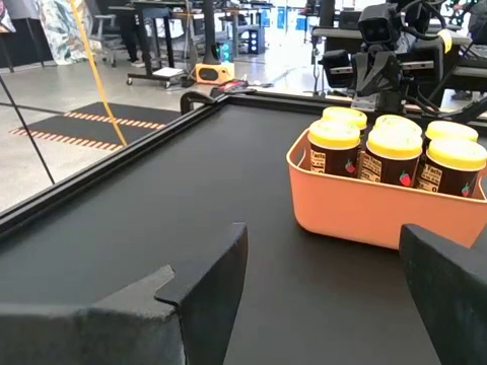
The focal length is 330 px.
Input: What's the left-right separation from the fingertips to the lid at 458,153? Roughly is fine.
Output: Right 13 centimetres.
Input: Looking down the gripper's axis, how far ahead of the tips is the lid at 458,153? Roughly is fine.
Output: 18 centimetres.
